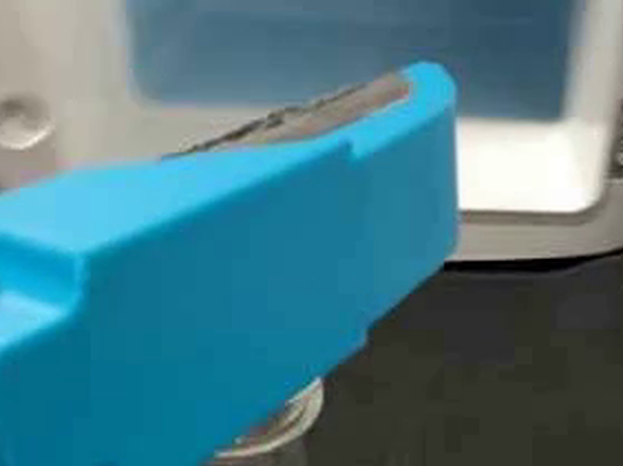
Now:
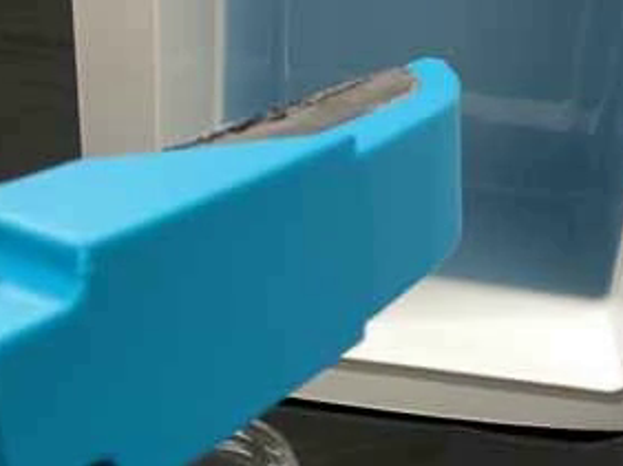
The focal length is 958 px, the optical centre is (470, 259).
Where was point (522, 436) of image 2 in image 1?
[482, 270]
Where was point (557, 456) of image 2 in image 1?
[521, 286]
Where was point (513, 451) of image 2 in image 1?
[473, 286]
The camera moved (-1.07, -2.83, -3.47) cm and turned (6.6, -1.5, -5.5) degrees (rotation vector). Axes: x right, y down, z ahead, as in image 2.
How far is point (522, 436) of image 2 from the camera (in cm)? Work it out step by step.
In image 1: (482, 270)
Lens distortion: small
Corrected for the turn = (482, 270) rotated by (-6.6, 1.5, 5.5) degrees = (501, 383)
Shift in y = 383 - 436 = -53 px
Pixels from centre = 383 - 259 = 124 px
Depth = (focal length * move down - pixels from centre * move ahead) / shift = (958 * (-2.83) - 124 * (-3.47)) / (-53) = (-2711.14 - (-430.28)) / (-53) = -2280.86 / (-53) = 43.0 cm
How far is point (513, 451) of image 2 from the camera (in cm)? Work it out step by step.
In image 1: (473, 286)
Lens distortion: small
Corrected for the turn = (473, 286) rotated by (-6.6, 1.5, 5.5) degrees = (490, 399)
Shift in y = 399 - 451 = -52 px
Pixels from centre = 399 - 259 = 140 px
Depth = (focal length * move down - pixels from centre * move ahead) / shift = (958 * (-2.83) - 140 * (-3.47)) / (-52) = (-2711.14 - (-485.8)) / (-52) = -2225.34 / (-52) = 42.8 cm
